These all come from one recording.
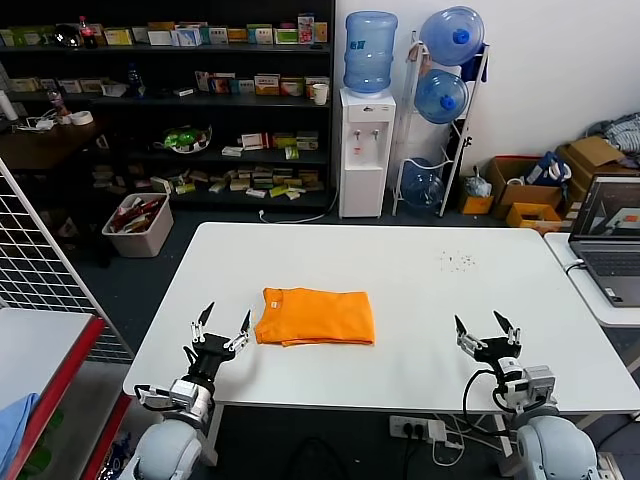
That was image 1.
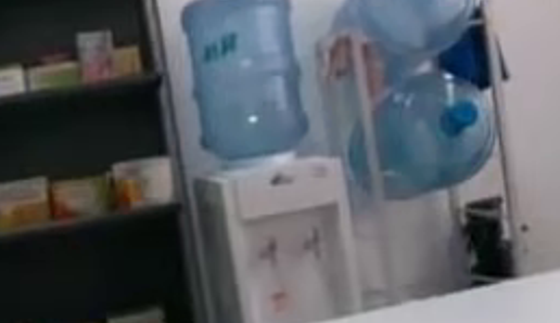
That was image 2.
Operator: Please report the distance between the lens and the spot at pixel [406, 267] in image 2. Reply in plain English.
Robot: The photo places the spot at pixel [406, 267] in image 2 at a depth of 2.16 metres.
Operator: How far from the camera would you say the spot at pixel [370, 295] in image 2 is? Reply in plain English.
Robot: Looking through the camera, the spot at pixel [370, 295] in image 2 is about 2.08 metres away.
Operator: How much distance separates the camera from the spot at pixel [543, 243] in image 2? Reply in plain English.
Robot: The spot at pixel [543, 243] in image 2 is at a depth of 2.29 metres.
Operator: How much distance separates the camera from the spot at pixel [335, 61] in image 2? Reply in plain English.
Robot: The estimated depth of the spot at pixel [335, 61] in image 2 from the camera is 1.80 metres.
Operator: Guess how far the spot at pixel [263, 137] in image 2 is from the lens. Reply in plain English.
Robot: The z-distance from the camera to the spot at pixel [263, 137] in image 2 is 1.72 metres.
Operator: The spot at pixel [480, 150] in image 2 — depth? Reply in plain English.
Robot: Along the camera's viewing axis, the spot at pixel [480, 150] in image 2 is 1.74 metres out.
